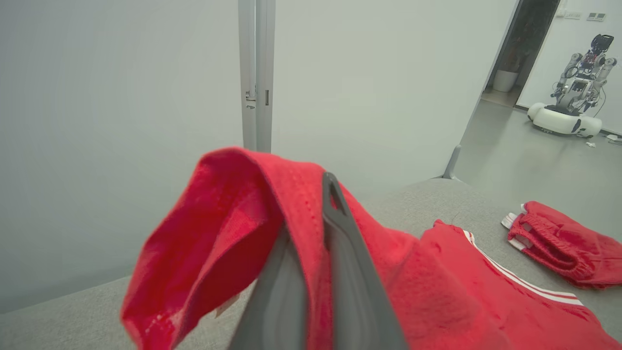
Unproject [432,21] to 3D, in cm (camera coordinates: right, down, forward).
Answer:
(32.8, -39.4, 62.8)

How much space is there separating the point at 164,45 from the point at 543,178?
219.3cm

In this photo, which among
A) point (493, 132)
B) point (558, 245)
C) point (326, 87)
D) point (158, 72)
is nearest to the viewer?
point (558, 245)

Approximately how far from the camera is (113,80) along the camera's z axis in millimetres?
366

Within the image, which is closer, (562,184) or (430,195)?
(430,195)

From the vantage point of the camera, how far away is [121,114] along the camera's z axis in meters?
0.394

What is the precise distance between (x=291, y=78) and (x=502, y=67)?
14.335 feet

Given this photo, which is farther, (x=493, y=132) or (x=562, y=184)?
(x=493, y=132)

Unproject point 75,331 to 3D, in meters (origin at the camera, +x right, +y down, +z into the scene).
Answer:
(-0.209, 0.146, 0.193)

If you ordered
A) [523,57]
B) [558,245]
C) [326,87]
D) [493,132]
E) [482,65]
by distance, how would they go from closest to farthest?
[558,245] → [326,87] → [482,65] → [493,132] → [523,57]

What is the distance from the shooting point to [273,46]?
0.470 metres

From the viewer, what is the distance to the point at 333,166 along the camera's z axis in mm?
721

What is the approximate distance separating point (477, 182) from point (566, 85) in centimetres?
201.8

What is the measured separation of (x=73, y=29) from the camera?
311mm

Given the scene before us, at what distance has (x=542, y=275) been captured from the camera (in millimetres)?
297

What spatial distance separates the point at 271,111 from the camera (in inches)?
21.27

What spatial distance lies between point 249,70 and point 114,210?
15.23 inches

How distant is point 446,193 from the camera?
482mm

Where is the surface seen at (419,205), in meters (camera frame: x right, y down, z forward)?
(0.199, 0.070, 0.433)

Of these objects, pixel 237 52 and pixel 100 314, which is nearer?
pixel 100 314

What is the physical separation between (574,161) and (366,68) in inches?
92.70

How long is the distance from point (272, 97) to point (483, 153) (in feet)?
6.425

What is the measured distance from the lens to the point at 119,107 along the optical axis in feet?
1.272
